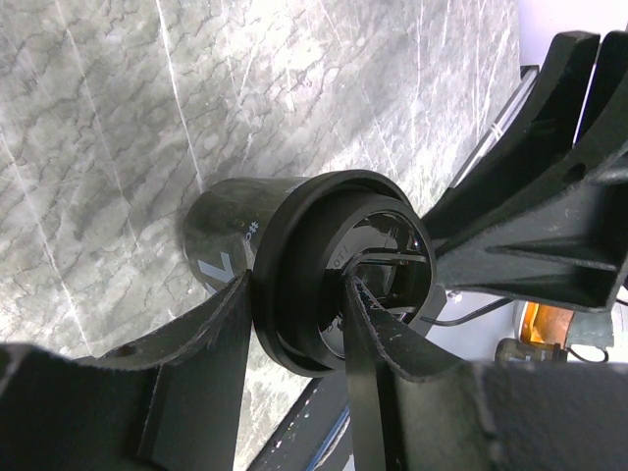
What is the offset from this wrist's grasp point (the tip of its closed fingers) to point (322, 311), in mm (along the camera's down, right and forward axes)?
(8, 9, -15)

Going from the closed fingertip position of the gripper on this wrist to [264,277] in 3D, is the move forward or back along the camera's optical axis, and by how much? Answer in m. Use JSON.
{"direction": "back", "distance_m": 0.018}

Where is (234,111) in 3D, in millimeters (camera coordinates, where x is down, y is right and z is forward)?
(-70, -44, 213)

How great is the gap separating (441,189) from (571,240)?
10.14 inches

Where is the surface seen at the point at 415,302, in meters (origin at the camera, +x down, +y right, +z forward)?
(0.028, 0.045, 0.168)

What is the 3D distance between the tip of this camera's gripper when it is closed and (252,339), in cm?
12.6

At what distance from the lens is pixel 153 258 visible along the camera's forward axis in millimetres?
197

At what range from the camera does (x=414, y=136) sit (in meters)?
0.353

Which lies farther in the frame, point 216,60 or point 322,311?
point 216,60

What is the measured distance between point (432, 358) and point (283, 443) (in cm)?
27.7

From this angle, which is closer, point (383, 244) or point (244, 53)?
point (383, 244)

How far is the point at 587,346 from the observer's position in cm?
71.0

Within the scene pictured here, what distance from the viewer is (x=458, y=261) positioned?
0.569 feet

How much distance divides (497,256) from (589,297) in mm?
43

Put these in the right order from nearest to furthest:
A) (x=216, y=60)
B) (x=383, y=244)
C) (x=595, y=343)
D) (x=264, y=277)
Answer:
1. (x=264, y=277)
2. (x=383, y=244)
3. (x=216, y=60)
4. (x=595, y=343)

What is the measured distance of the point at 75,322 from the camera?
0.579 feet

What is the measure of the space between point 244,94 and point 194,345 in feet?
0.562

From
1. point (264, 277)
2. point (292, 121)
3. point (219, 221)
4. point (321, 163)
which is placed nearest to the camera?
point (264, 277)

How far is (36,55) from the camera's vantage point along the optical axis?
0.480ft

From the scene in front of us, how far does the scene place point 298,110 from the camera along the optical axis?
9.68 inches

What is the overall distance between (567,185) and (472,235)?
40mm

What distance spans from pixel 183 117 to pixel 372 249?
0.118 metres

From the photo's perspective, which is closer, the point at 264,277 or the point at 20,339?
the point at 264,277

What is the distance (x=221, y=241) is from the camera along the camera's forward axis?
174 millimetres

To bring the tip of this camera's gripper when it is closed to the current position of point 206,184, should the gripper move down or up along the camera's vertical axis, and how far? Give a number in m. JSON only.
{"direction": "up", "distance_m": 0.047}

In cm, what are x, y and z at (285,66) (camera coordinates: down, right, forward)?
(-10.4, -1.7, 23.1)

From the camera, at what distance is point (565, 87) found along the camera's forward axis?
16.3 cm
